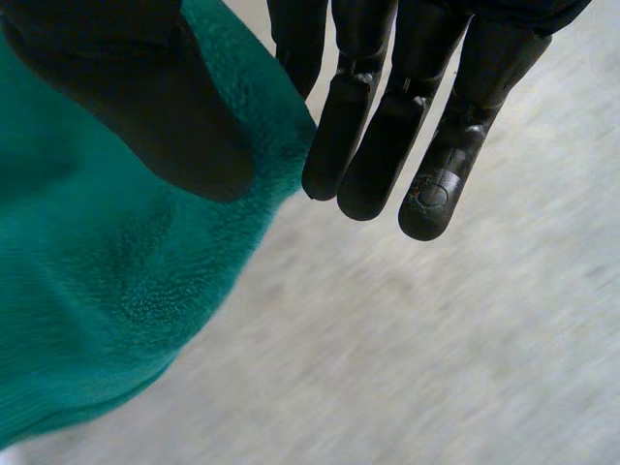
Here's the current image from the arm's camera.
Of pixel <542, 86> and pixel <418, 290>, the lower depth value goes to pixel <418, 290>.
